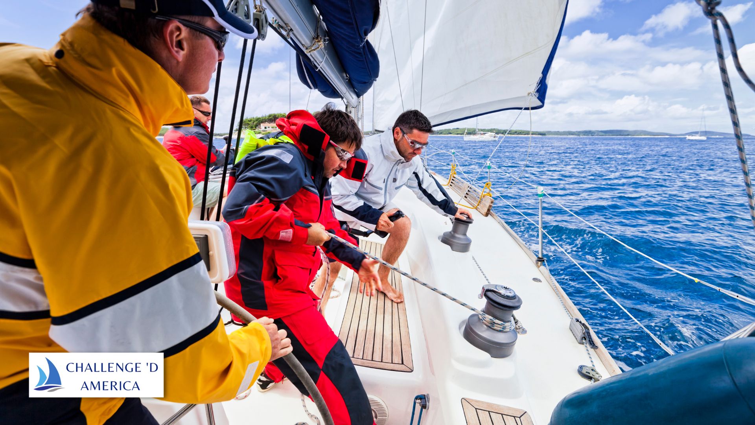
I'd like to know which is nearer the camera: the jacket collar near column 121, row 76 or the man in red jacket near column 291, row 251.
Comparing how far the jacket collar near column 121, row 76 and the man in red jacket near column 291, row 251 are from the camera, the nearer is the jacket collar.
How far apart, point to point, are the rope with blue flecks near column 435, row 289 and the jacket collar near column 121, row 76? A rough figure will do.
As the crow flies, the rope with blue flecks near column 435, row 289 to the jacket collar near column 121, row 76 is 106 cm.
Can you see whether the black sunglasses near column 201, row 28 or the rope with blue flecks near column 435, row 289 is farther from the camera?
As for the black sunglasses near column 201, row 28 and the rope with blue flecks near column 435, row 289, the farther away is the rope with blue flecks.
